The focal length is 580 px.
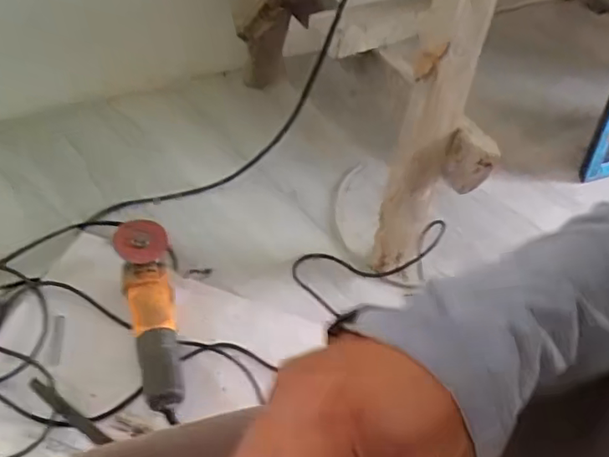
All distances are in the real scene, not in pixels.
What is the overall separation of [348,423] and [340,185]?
3.047 ft

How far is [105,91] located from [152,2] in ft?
1.827

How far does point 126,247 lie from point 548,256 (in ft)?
2.316

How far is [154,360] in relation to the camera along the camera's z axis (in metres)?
0.809

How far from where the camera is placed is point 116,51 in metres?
1.449

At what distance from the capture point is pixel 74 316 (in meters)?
0.866

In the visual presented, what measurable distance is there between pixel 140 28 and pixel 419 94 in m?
0.750

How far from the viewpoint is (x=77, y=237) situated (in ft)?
3.065

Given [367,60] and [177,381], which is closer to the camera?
[177,381]

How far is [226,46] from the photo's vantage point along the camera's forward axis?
1286mm

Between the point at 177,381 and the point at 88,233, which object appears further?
the point at 88,233

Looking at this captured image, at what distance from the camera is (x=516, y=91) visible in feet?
5.114

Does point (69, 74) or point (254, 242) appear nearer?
point (254, 242)

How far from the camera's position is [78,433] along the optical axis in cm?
77.5

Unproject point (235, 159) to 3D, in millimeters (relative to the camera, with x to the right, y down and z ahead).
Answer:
(-148, -148, 1254)

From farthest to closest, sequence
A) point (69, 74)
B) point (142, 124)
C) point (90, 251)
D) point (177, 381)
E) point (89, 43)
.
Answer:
point (69, 74)
point (89, 43)
point (142, 124)
point (90, 251)
point (177, 381)

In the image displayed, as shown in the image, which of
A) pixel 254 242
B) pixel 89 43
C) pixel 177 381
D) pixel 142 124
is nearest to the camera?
pixel 177 381

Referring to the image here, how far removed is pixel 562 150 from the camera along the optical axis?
1.731m

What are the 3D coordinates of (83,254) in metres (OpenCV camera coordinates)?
(-0.350, 0.042, 0.924)

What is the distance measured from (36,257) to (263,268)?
361 mm

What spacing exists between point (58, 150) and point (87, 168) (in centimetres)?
5.9

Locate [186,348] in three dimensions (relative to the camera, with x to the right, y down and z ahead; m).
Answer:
(-0.175, 0.179, 0.869)

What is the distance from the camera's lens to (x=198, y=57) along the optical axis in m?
1.350
